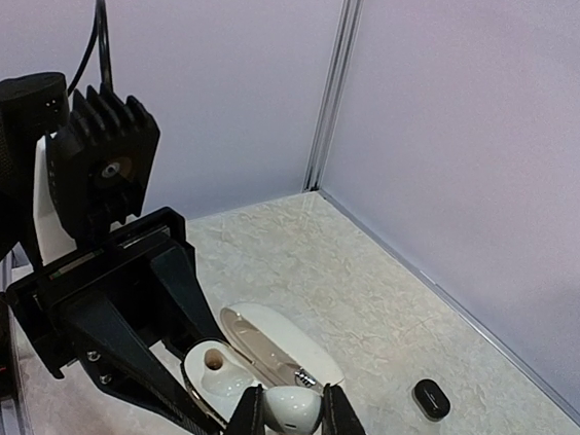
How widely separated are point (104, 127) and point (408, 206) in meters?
0.679

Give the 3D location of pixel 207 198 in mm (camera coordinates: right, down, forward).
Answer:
(-183, -41, 763)

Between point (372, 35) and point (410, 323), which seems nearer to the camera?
point (410, 323)

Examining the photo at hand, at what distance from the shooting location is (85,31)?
423 mm

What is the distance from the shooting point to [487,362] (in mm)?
509

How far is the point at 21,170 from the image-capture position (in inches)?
6.01

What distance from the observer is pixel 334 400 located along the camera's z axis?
0.263 feet

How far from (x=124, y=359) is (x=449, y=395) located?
507mm

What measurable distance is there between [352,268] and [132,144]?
59.9 centimetres

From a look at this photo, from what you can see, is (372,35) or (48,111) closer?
(48,111)

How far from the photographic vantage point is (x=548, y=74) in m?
0.407

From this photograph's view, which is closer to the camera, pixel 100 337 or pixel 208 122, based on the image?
pixel 100 337

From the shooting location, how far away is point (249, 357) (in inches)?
4.56

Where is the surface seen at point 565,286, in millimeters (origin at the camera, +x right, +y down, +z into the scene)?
(457, 113, 451)

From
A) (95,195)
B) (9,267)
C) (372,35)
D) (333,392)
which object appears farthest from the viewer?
(372,35)

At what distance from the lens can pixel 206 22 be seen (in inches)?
20.94

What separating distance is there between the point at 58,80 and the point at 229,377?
17.8 cm

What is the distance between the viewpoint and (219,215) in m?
0.730

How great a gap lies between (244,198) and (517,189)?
1.941 ft

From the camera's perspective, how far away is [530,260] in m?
0.501

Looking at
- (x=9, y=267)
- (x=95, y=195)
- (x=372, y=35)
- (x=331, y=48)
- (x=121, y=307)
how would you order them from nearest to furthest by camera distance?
1. (x=95, y=195)
2. (x=121, y=307)
3. (x=9, y=267)
4. (x=372, y=35)
5. (x=331, y=48)

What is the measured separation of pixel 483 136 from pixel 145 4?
600 mm

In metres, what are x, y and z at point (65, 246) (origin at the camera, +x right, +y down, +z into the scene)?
(-0.105, 0.013, 0.140)
